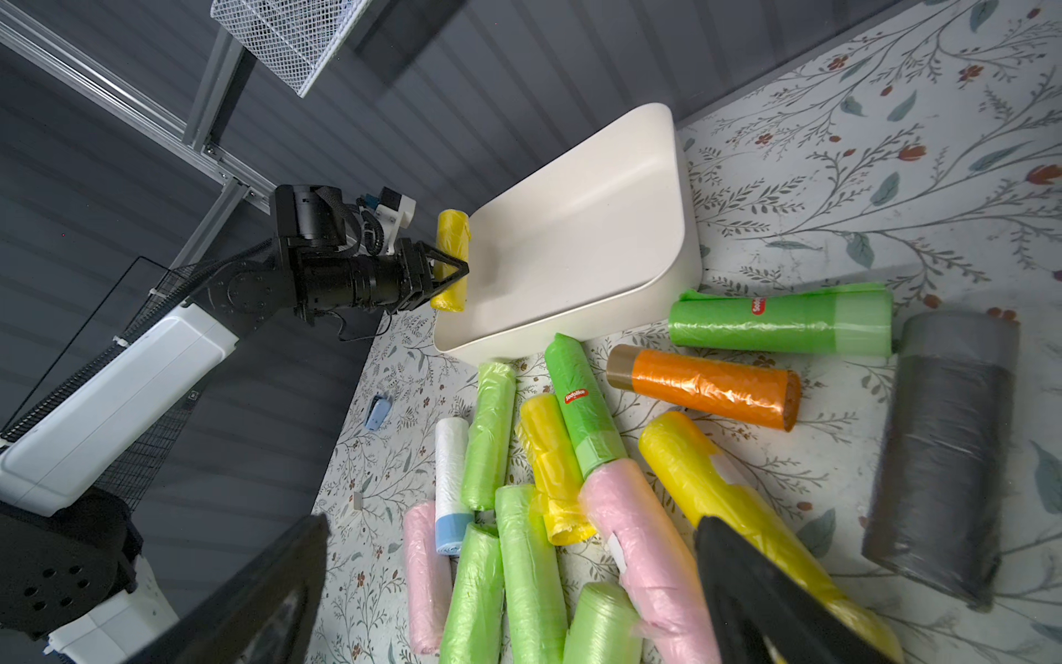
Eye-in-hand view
- need width of the yellow roll at (540, 430)
[centimetres] Round it. Return JSON.
- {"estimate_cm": 4}
- Can you see whether the yellow roll at (540, 430) or the orange roll at (754, 395) is farther from the camera? Return JSON.
- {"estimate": "yellow roll"}
- I'd like the distance from the camera to the dark grey roll at (931, 538). [centimetres] Round it. Return JSON.
- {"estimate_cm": 19}
